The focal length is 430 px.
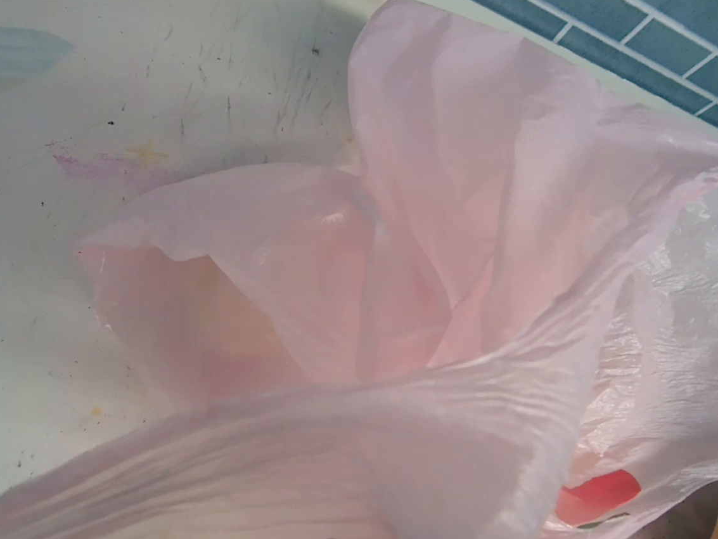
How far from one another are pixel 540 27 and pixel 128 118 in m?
0.42

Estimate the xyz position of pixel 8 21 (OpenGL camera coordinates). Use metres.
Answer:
(-0.214, 0.140, -0.286)

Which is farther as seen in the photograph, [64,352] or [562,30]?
[562,30]

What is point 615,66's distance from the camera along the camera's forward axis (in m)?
0.49

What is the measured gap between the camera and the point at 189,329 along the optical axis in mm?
259

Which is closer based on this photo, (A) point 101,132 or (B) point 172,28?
(A) point 101,132

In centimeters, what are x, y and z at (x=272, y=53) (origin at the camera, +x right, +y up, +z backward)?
(-6.5, 15.0, -34.1)

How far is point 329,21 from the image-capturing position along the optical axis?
36.8 cm

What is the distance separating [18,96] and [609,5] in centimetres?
51.3

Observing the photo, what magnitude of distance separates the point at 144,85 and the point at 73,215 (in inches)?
3.75

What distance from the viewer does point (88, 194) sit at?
26.6 centimetres

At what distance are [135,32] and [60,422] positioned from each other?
0.786ft

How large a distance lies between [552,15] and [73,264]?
488mm

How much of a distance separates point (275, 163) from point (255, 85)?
0.06 meters

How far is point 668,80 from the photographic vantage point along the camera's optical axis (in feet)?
1.65

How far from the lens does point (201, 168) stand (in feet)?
0.96

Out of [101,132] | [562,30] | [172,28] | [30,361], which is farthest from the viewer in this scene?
[562,30]

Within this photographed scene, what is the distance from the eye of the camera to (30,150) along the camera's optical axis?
26.5cm

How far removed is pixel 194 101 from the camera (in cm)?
30.7

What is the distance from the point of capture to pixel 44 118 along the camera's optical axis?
0.895ft

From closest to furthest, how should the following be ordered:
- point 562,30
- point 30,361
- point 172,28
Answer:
1. point 30,361
2. point 172,28
3. point 562,30

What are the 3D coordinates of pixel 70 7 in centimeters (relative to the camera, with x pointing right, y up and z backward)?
(-18.6, 15.7, -30.2)
